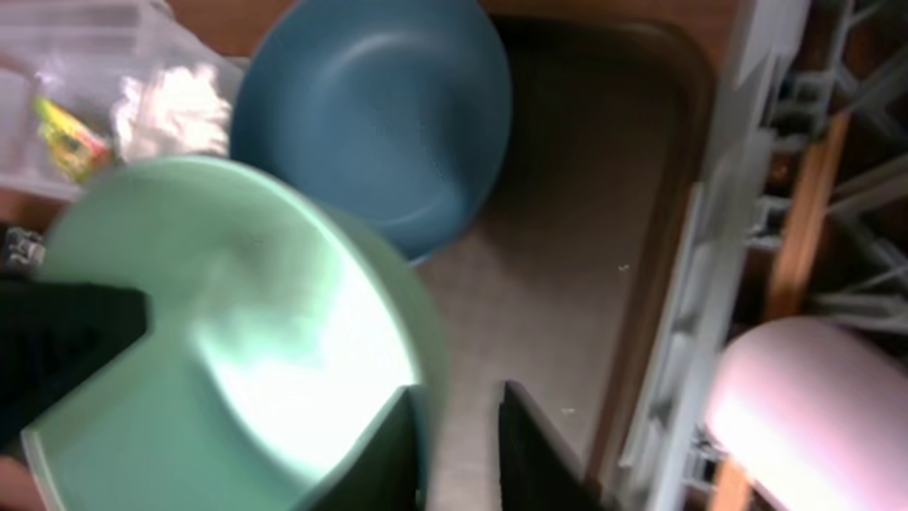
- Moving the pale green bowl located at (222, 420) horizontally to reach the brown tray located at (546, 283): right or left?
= right
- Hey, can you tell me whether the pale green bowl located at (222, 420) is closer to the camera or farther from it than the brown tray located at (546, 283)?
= closer
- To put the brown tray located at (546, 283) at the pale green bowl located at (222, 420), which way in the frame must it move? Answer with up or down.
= down
